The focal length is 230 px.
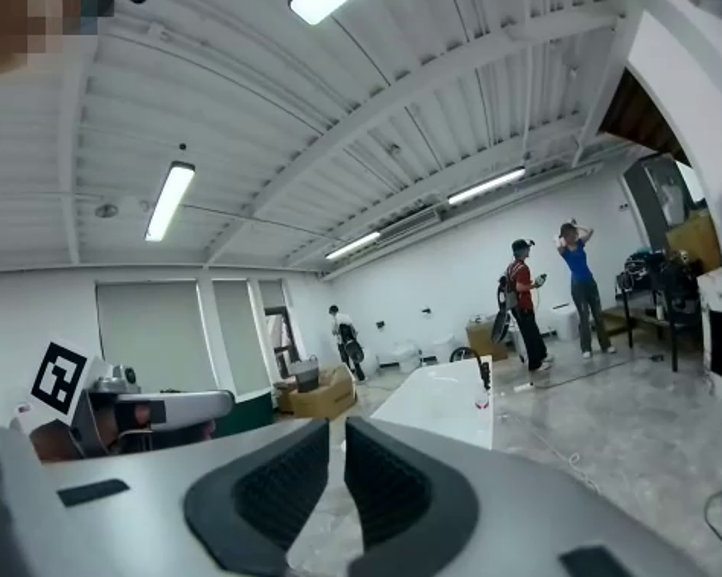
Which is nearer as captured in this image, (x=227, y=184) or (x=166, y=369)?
(x=227, y=184)

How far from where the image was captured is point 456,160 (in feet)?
9.523

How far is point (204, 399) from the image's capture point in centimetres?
15.8

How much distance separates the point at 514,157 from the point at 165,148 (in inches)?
156.97

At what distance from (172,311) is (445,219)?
4.958 metres

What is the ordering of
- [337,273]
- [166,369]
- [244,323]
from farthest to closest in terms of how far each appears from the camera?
[337,273] → [244,323] → [166,369]

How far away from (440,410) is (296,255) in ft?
13.226

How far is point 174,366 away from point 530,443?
4153 millimetres

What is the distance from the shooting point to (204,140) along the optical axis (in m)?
1.492

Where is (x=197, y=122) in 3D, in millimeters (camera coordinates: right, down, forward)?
(-1207, -1306, 1304)

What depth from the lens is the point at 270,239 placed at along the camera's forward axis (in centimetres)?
369.3

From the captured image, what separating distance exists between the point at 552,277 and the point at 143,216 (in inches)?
237.26

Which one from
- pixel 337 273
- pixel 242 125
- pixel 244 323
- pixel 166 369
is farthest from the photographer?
pixel 337 273

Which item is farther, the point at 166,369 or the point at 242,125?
the point at 166,369

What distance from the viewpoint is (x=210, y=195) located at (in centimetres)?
215.5

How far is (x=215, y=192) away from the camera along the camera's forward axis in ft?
7.043

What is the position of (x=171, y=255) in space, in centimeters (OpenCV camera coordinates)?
(-279.7, -55.2, 276.6)

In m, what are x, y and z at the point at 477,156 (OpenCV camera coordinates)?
(1.589, -1.797, 2.770)

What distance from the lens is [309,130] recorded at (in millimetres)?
1847

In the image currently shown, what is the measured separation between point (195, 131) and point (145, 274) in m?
2.431

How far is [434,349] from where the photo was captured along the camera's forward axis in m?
4.149

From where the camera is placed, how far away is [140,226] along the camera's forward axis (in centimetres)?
199.8

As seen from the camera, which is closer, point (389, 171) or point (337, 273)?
point (389, 171)
